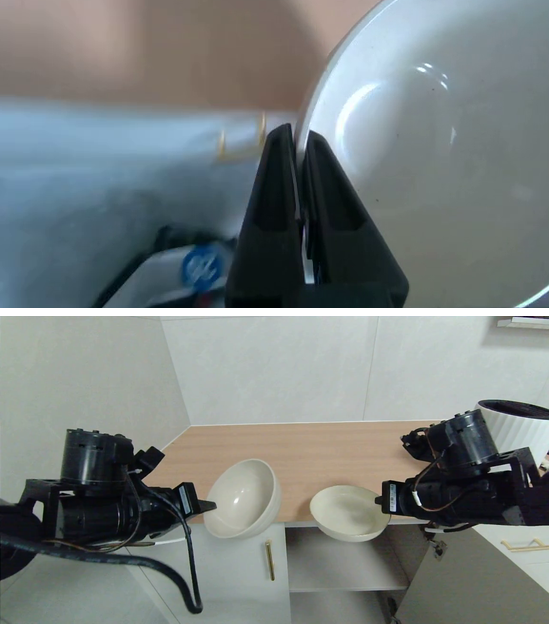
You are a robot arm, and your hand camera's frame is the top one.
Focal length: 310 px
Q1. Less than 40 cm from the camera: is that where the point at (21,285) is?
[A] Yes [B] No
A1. B

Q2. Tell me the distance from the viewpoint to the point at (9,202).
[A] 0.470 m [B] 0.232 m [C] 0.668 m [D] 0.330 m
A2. C

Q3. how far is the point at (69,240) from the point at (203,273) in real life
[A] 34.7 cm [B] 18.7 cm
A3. A

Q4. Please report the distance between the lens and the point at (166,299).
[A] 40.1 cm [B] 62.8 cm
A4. B

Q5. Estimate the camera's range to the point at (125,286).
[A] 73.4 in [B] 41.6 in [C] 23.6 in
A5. C

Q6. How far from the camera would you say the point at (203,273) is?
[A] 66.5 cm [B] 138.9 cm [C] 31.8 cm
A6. A

